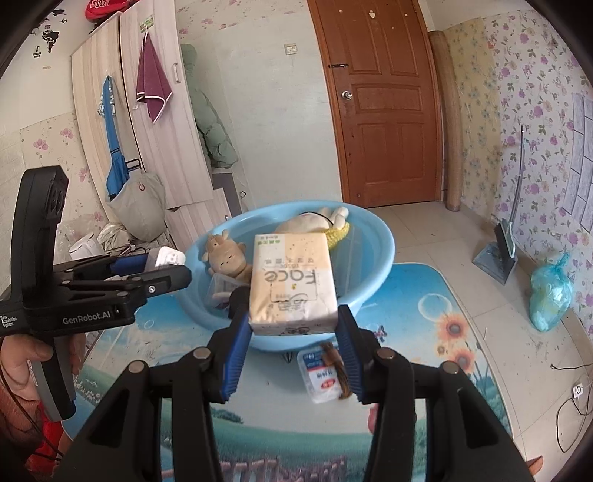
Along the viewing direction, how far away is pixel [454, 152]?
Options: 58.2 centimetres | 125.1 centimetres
125.1 centimetres
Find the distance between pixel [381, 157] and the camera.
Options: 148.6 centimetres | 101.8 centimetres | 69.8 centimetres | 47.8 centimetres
148.6 centimetres
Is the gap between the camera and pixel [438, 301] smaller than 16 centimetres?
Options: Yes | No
No
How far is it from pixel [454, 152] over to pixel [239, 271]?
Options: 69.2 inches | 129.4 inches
69.2 inches
